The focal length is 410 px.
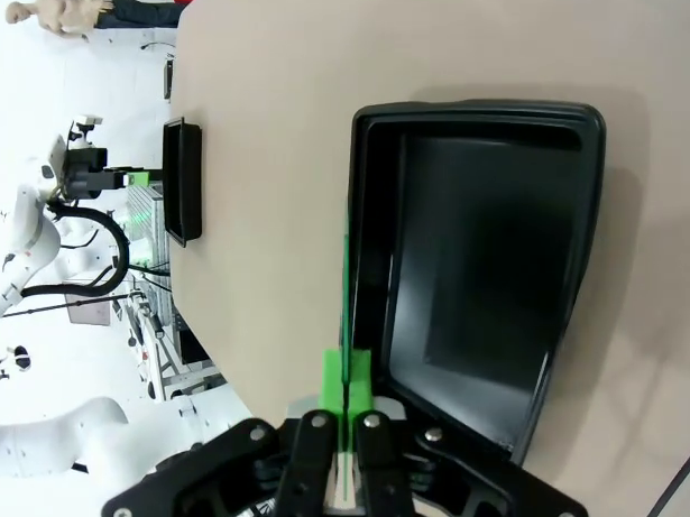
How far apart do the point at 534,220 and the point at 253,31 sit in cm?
36.6

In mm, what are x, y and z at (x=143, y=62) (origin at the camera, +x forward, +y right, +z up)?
(2645, -1599, 1571)

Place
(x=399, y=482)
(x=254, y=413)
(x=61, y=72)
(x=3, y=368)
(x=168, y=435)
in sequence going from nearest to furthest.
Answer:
(x=399, y=482) < (x=254, y=413) < (x=168, y=435) < (x=3, y=368) < (x=61, y=72)

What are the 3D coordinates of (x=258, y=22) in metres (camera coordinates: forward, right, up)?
(0.371, -0.091, 0.252)

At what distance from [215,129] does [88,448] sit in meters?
0.618

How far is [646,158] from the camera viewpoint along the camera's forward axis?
0.127 metres

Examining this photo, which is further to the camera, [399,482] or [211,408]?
[211,408]

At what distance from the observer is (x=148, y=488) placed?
0.073 meters

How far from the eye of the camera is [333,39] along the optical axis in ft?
0.911

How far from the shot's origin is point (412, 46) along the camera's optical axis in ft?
0.720

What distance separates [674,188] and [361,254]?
17.0cm

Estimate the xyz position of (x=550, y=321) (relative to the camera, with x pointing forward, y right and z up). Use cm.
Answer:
(17.0, 9.6, -2.9)

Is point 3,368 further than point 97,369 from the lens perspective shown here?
No

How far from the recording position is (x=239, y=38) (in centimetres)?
41.3

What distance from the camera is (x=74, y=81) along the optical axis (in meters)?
2.364

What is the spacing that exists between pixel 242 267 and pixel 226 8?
13.45 inches

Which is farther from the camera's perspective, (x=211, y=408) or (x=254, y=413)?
(x=211, y=408)

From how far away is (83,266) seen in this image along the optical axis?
4.925 feet

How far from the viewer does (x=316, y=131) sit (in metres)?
0.309

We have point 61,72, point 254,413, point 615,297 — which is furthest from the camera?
point 61,72

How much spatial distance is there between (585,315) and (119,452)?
74.7 cm

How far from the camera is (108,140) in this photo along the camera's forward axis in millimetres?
2687

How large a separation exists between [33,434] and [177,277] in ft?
1.411
